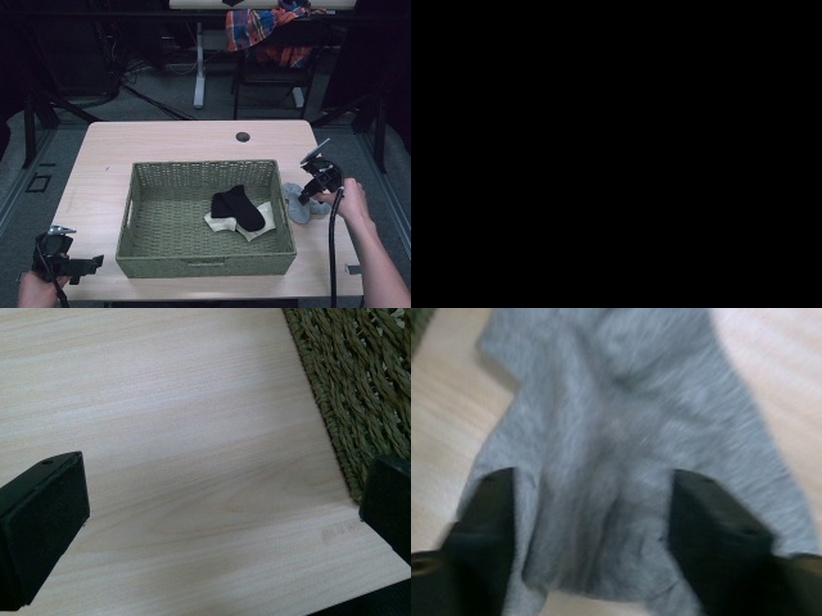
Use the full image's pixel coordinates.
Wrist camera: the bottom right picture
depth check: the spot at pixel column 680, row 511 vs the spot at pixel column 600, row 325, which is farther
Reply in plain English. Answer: Of the spot at pixel column 680, row 511 and the spot at pixel column 600, row 325, the more remote from the camera is the spot at pixel column 600, row 325.
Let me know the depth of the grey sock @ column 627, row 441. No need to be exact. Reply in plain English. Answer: Relative to the camera, the grey sock @ column 627, row 441 sits at a depth of 5 inches.
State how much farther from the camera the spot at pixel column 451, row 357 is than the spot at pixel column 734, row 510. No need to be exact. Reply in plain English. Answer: How much farther the spot at pixel column 451, row 357 is than the spot at pixel column 734, row 510 from the camera: 2 inches.
